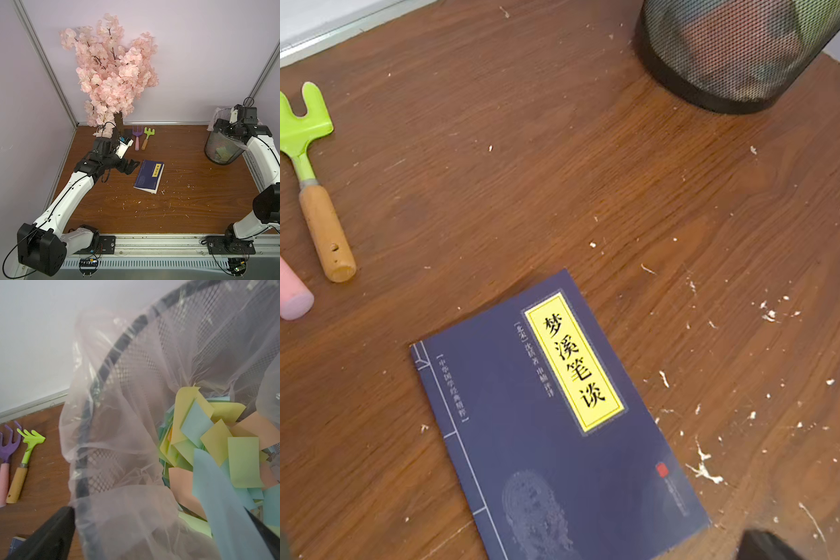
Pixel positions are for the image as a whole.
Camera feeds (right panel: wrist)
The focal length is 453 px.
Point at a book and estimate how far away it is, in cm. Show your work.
Location: (559, 453)
Endpoints: (464, 493), (639, 396)
Size in pixels = √((639 - 464)² + (493 - 396)²) = 200 px
Physical size ≈ 13.7 cm
Distance from the camera = focal length · physical size / size in pixels = 453 · 13.7 / 200 = 31.0 cm
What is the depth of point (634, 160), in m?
0.45
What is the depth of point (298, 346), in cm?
32.6
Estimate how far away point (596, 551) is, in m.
0.29
